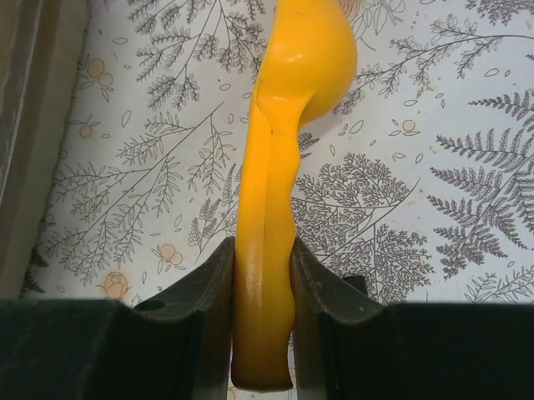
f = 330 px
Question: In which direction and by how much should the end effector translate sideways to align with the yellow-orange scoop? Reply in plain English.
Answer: It's 0.8 inches to the right.

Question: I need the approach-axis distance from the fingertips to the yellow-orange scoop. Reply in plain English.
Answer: 2.3 inches in the pointing direction.

